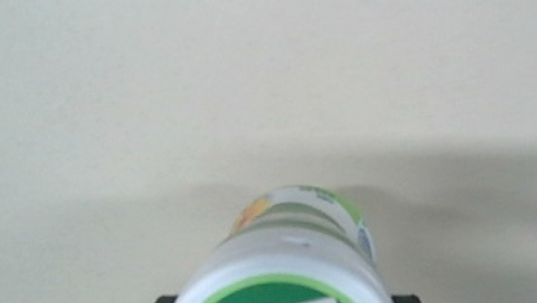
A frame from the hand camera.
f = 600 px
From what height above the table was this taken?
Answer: The camera is at 9.9 inches.
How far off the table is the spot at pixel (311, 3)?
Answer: Its height is 0.0 inches.
